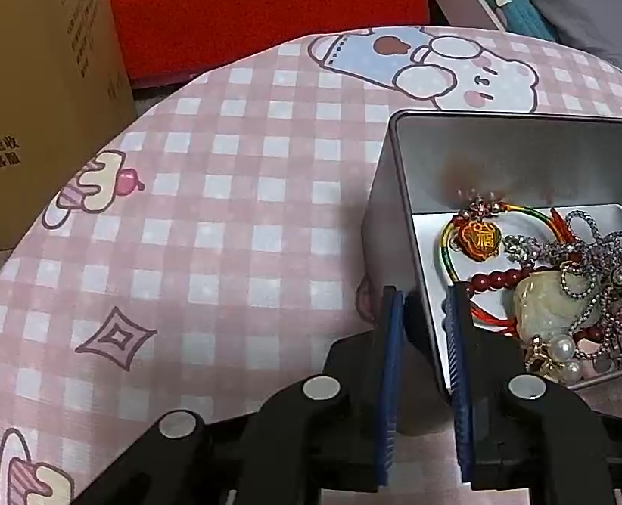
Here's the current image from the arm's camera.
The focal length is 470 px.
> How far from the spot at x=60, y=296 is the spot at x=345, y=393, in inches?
5.7in
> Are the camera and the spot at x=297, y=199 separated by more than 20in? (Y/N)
N
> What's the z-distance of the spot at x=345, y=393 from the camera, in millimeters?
83mm
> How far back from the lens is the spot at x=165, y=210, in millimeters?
197mm
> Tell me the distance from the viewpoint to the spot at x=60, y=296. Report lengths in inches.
6.9in
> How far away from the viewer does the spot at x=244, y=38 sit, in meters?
0.999m
